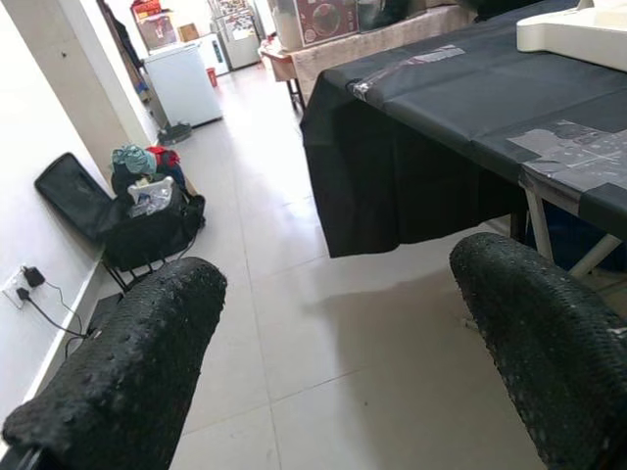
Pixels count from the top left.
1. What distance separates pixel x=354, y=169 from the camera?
Maybe 0.890 m.
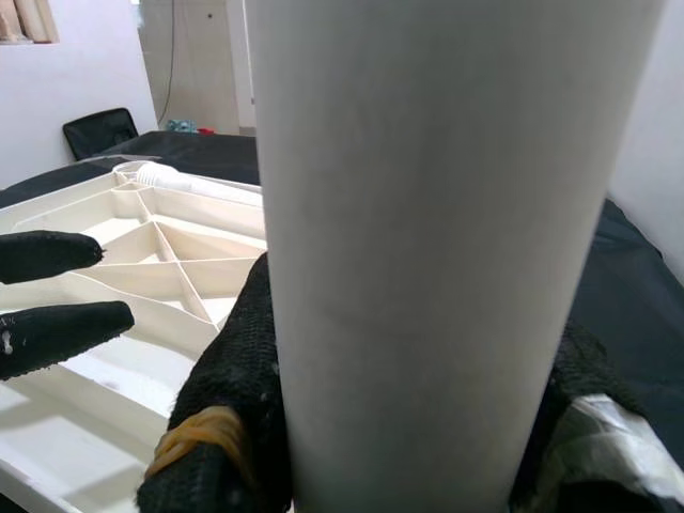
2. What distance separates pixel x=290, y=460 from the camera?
Maybe 0.063 m.
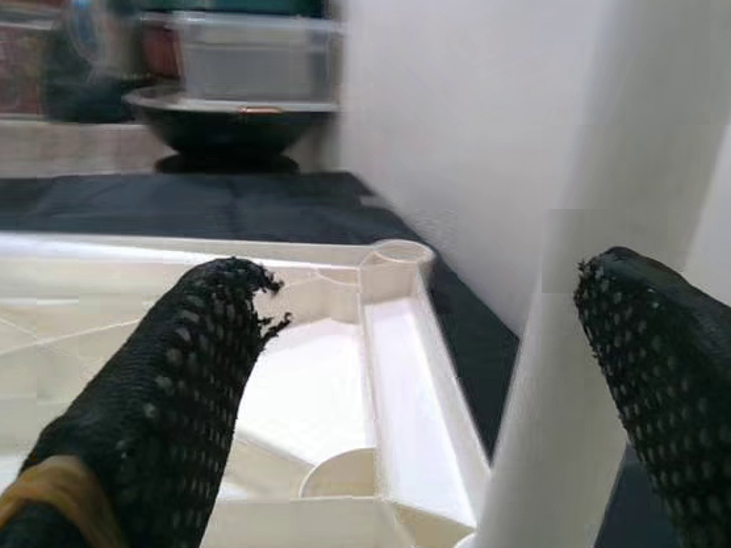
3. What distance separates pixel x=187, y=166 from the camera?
Maybe 0.928 m.
